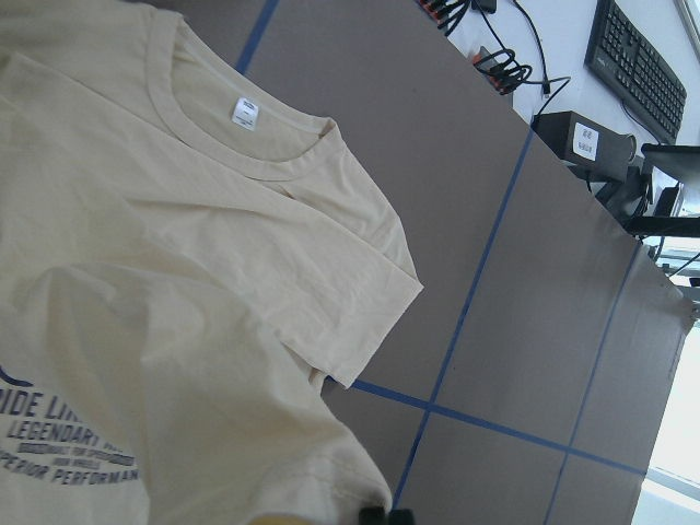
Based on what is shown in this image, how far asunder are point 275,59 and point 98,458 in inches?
14.35

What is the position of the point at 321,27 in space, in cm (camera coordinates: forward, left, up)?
(47.9, 2.8, 22.4)

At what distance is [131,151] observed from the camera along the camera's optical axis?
1.272 ft

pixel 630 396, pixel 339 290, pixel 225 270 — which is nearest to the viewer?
pixel 225 270

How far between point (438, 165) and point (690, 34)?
1.06 meters

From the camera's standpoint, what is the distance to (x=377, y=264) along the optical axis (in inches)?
21.80

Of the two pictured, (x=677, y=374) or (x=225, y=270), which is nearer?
(x=225, y=270)

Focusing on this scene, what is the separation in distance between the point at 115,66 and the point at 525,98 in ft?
2.20

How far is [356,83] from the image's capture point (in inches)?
20.18

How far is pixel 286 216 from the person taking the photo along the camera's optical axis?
0.48 meters

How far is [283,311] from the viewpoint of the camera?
0.49 m

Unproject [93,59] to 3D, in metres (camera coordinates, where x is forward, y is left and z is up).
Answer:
(0.365, 0.185, 0.148)

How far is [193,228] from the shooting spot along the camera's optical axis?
424 millimetres

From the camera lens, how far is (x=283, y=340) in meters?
0.48

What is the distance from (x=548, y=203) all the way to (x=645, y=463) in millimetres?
755

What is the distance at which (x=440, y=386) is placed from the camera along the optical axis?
0.65 metres

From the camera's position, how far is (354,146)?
52.2cm

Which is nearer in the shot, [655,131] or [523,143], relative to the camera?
[523,143]

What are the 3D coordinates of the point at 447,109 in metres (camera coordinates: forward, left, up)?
(0.599, -0.114, 0.183)

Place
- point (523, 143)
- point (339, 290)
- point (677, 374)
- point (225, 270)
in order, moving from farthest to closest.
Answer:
point (677, 374) > point (523, 143) > point (339, 290) > point (225, 270)

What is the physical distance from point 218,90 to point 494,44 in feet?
1.70

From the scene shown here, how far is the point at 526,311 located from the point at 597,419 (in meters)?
0.36

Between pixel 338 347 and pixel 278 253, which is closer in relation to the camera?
pixel 278 253
